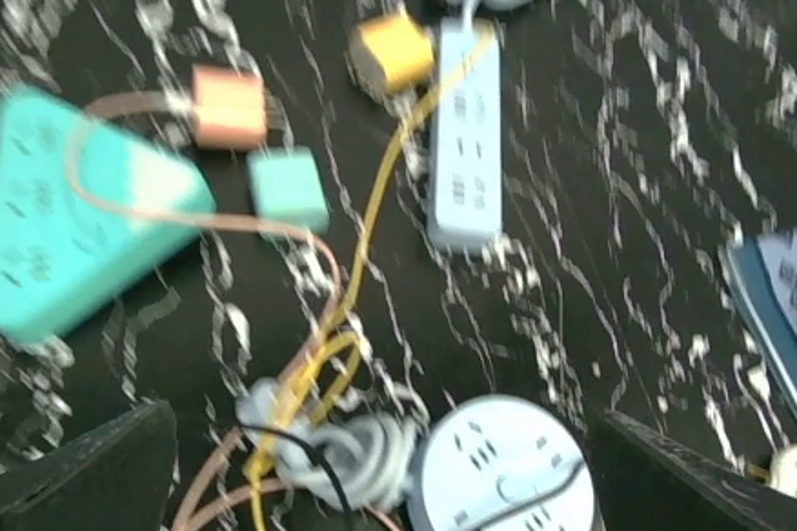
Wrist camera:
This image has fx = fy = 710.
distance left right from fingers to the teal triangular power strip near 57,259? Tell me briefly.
Around 17.7cm to the left.
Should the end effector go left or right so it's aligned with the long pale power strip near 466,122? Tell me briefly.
From what I can see, right.
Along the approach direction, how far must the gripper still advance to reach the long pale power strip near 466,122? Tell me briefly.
33.8cm.
